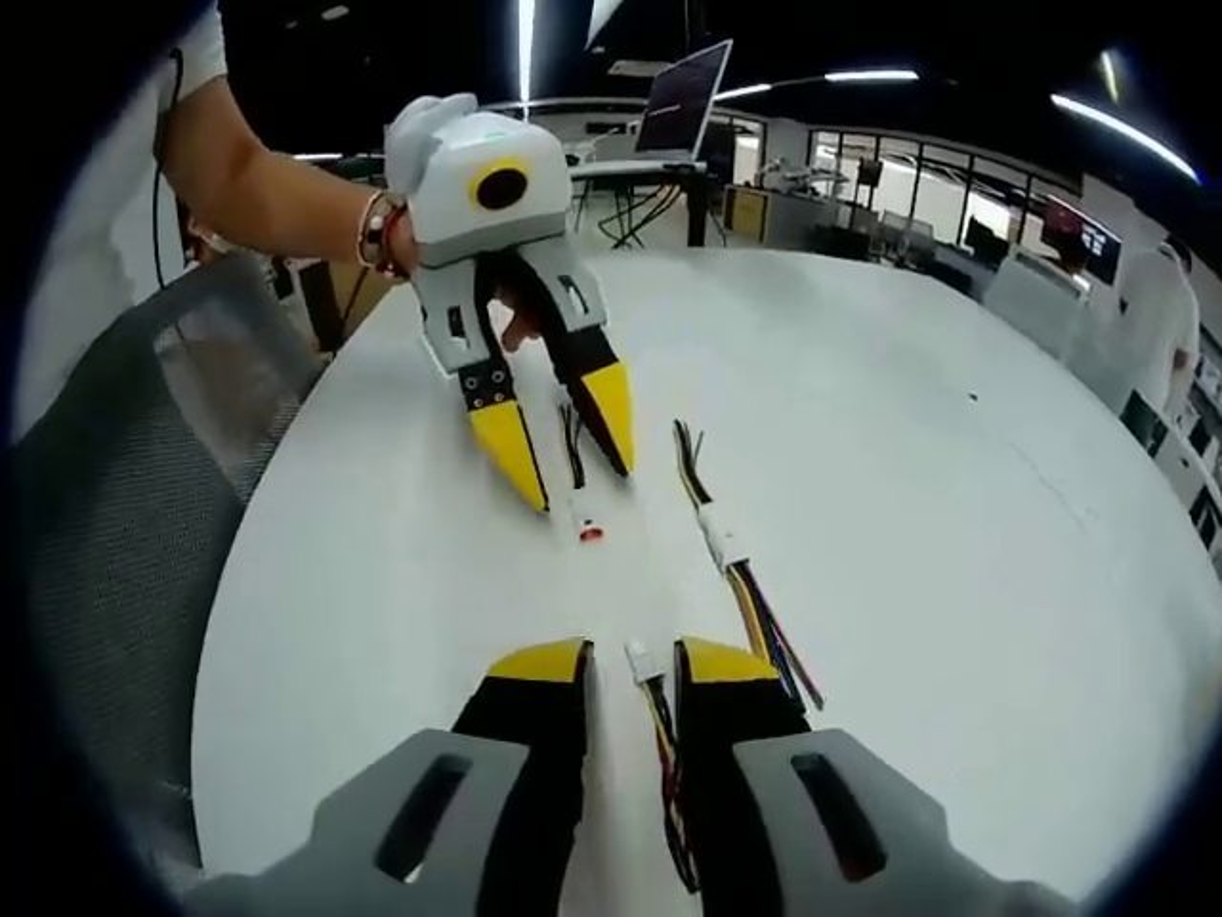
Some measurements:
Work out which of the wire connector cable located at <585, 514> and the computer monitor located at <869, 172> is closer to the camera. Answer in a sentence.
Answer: The wire connector cable located at <585, 514> and the computer monitor located at <869, 172> differ in depth, and the closer of them is the wire connector cable.
